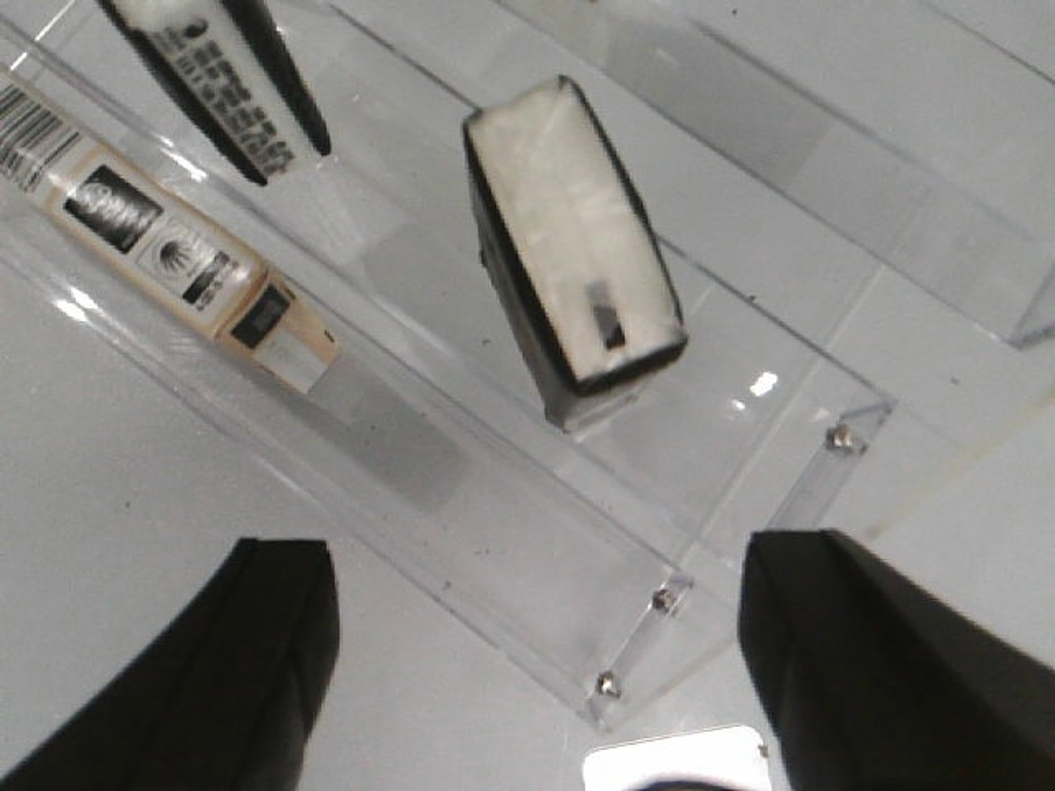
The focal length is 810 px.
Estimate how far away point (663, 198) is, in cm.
30.7
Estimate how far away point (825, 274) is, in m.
0.302
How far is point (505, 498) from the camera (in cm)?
28.4
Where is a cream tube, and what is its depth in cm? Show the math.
Location: (215, 280)
Edge pixels: (124, 276), (180, 200)
Apparent size = √((180 - 124)² + (276 - 200)²) = 94 px
True size ≈ 2.4 cm
Distance = focal length · true size / apparent size = 810 · 2.4 / 94 = 20.7 cm
